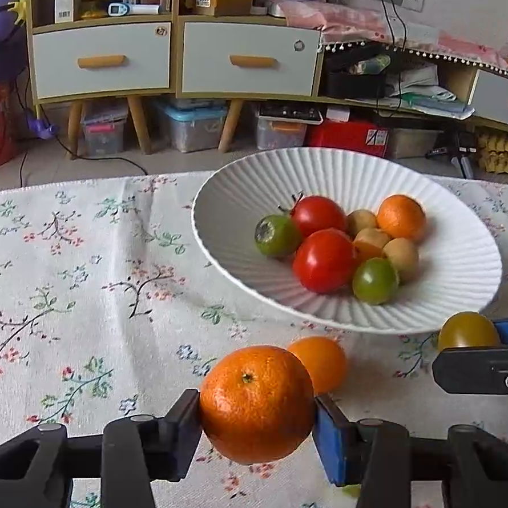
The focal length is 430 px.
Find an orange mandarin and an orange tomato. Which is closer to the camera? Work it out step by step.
Orange mandarin: at (256, 404), depth ≈ 13.0 cm
Orange tomato: at (321, 364), depth ≈ 20.8 cm
Depths: 13.0 < 20.8
Closer to the camera: orange mandarin
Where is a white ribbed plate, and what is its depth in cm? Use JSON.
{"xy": [458, 284], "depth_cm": 25.1}
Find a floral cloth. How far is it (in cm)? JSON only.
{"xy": [41, 301], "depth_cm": 25.3}
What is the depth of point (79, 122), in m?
1.051
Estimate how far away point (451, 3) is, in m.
1.140
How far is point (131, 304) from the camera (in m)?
0.254
